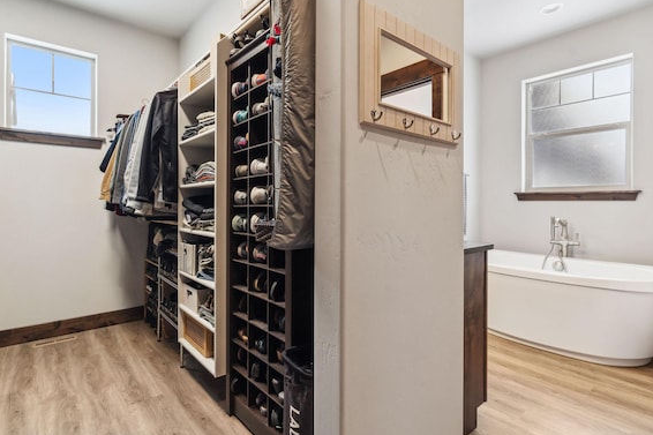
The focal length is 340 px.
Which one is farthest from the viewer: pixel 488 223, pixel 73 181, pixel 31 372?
pixel 488 223

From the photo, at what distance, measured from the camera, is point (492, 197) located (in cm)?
386

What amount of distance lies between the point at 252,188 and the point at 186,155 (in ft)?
2.86

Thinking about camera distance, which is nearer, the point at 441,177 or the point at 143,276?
the point at 441,177

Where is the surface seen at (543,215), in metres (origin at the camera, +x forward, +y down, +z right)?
(3.42, -0.03, 2.21)

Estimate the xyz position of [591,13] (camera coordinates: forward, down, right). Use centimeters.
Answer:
(287, -176, 228)

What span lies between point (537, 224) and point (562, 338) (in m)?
1.39

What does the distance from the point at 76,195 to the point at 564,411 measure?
3.81 metres

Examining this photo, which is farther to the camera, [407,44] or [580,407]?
[580,407]

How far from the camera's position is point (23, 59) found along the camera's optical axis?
2760 millimetres

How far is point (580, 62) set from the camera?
315 cm

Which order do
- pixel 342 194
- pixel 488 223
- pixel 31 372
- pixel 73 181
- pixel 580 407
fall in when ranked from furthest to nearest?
pixel 488 223 > pixel 73 181 > pixel 31 372 > pixel 580 407 > pixel 342 194

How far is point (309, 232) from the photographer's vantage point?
105 cm

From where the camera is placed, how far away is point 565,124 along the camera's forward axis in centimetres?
336

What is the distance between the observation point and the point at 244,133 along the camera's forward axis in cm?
175

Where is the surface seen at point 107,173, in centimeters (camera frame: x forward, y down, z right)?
(269, -35, -171)

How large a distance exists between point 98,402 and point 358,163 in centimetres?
201

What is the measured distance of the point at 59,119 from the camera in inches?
115

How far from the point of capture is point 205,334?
6.38 feet

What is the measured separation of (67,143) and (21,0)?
1122mm

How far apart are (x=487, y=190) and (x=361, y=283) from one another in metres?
3.45

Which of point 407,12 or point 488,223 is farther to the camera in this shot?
point 488,223

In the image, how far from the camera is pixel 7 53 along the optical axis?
267 cm
